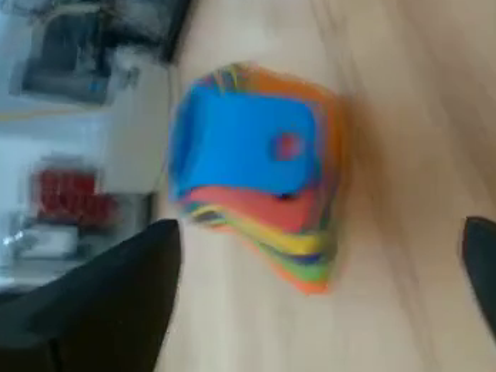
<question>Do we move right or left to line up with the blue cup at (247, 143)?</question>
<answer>Left.</answer>
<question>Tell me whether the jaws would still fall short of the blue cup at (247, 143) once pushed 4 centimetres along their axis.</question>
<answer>Yep.</answer>
